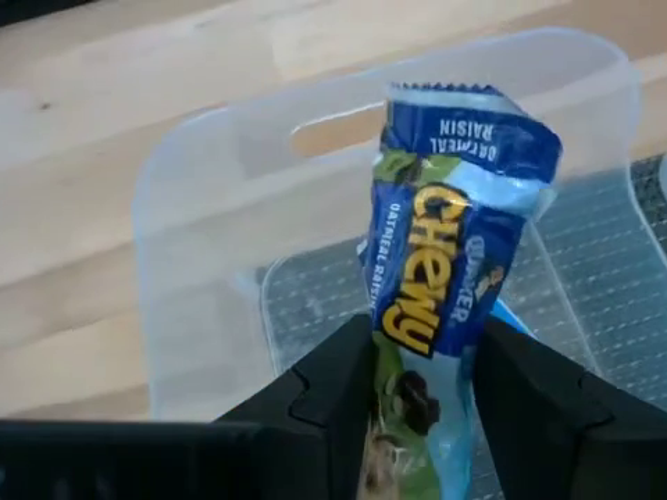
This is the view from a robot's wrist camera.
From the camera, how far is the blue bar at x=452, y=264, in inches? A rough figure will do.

3 in

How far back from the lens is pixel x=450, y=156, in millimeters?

77 mm

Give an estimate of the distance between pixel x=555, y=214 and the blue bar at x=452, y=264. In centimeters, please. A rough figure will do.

15 cm

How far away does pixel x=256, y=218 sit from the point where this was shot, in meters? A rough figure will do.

0.21 m

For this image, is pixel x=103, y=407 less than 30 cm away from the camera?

yes

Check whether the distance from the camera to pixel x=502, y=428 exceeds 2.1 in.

yes

